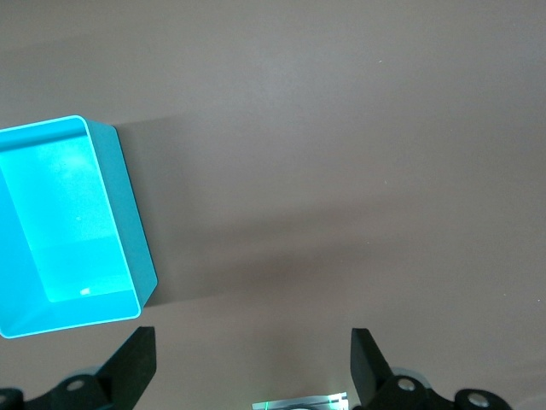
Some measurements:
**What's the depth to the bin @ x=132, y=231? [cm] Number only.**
54.6

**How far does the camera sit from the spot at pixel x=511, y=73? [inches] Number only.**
20.5

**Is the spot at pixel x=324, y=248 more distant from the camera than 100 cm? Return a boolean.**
false

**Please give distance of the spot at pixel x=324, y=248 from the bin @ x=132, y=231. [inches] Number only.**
13.1

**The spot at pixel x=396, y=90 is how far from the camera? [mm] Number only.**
530

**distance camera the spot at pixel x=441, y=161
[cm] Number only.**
55.6

